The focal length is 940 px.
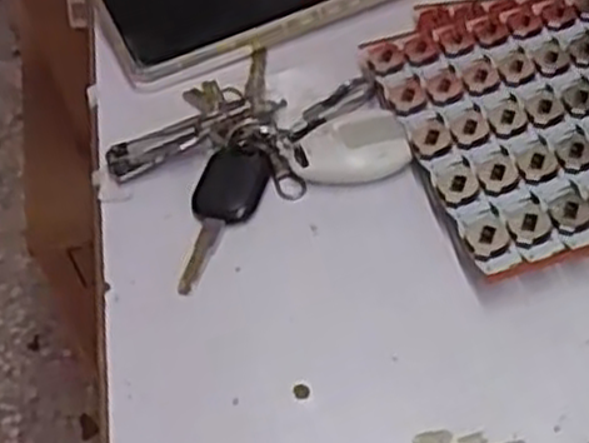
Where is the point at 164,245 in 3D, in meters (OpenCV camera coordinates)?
(-0.055, 0.010, 0.401)

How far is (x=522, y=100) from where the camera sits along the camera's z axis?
414 millimetres

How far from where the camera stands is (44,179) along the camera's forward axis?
2.995ft

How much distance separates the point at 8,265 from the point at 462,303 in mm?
1168

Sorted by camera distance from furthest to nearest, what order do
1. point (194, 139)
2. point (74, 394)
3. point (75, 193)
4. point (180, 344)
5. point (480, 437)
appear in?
point (74, 394), point (75, 193), point (194, 139), point (180, 344), point (480, 437)

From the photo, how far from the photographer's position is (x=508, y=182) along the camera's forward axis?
38.5 centimetres

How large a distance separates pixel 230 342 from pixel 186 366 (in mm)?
19

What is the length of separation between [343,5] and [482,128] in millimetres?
117

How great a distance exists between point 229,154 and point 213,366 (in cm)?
10.4

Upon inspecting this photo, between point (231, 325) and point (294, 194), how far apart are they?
0.236 ft

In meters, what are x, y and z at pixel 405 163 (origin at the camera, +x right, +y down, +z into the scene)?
(0.049, -0.026, 0.410)

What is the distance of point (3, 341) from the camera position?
4.391ft

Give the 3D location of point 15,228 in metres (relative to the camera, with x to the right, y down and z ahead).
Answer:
(-0.427, 0.010, 1.465)

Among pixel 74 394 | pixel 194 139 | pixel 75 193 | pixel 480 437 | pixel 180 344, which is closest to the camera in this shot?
pixel 480 437

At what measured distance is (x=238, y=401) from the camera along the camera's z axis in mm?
351

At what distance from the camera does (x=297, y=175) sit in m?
0.416

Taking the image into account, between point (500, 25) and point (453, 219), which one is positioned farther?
point (500, 25)

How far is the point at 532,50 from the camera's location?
43.9 cm

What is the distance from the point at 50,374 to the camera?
1299 mm

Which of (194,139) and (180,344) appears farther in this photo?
(194,139)

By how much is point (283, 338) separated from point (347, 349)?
0.026 m

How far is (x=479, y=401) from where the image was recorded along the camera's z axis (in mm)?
341

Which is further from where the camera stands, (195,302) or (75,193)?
(75,193)
